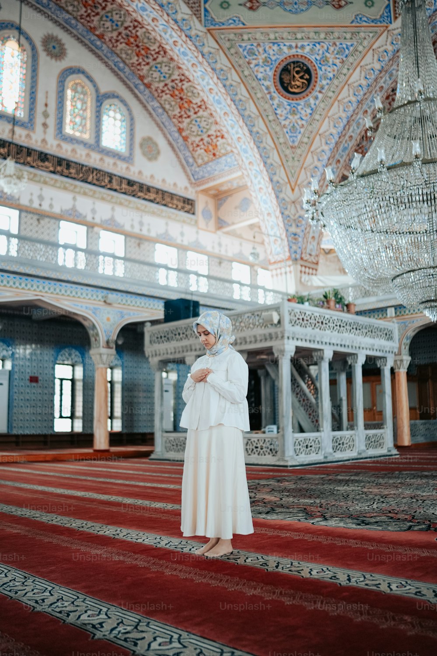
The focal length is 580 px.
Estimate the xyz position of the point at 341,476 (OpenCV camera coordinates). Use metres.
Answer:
(1.21, 1.46, 5.68)

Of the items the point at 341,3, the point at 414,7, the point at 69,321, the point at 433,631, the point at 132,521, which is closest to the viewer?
the point at 433,631

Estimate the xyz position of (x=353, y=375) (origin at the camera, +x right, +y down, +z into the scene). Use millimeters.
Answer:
(1943, 687, 8305)

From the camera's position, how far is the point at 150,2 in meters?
9.27

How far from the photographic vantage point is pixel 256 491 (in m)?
4.63

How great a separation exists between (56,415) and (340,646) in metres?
10.9

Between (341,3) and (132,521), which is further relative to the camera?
(341,3)

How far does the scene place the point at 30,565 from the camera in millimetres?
2217

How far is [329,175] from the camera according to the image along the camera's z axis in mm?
6098

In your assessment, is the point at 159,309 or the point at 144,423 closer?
the point at 159,309

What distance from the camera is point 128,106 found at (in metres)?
12.4

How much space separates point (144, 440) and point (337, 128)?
25.6 ft

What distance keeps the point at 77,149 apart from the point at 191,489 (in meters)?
10.1

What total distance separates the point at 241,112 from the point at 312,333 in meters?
5.08

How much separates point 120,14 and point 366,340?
26.2ft

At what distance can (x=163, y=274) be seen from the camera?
10.9 m

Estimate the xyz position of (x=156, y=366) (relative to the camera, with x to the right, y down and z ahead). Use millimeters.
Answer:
(-960, 594, 8977)

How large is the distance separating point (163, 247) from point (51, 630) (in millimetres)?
11354

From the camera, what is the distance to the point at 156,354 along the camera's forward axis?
8.94 m

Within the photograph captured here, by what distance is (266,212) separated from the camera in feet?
37.6

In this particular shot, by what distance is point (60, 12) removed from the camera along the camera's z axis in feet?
36.7

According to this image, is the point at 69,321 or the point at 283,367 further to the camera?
the point at 69,321

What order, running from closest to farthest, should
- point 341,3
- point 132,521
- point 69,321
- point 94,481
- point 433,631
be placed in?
point 433,631 < point 132,521 < point 94,481 < point 341,3 < point 69,321
